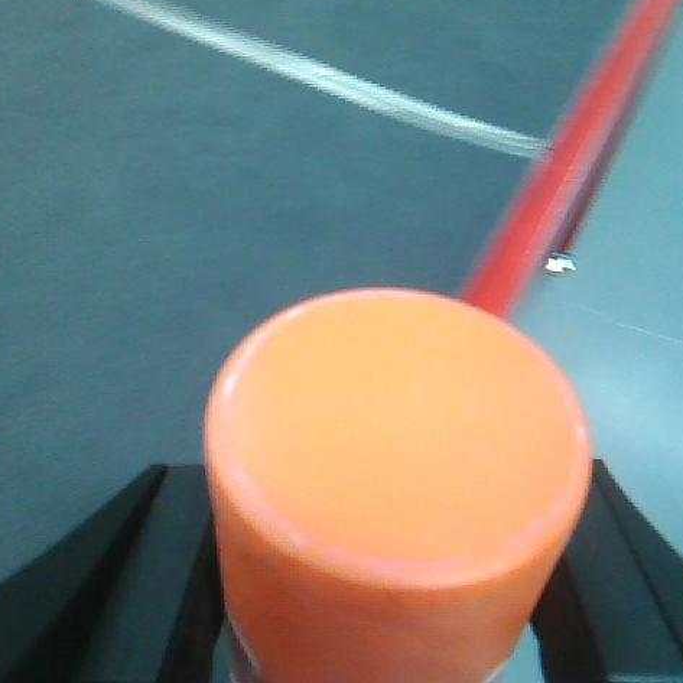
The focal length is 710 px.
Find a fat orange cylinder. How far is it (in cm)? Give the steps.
Position in the image: (394, 423)
Opposite edges: (210, 485), (588, 485)
Size in the image = 588 − 210 = 378 px
Physical size ≈ 4.5 cm
Distance from the camera = focal length × physical size ÷ size in the image = 710 × 4.5 ÷ 378 = 8.5 cm
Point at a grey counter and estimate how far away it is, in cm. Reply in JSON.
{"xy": [136, 249], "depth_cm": 53.0}
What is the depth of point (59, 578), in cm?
8.3
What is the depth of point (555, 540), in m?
0.081
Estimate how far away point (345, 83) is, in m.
0.675
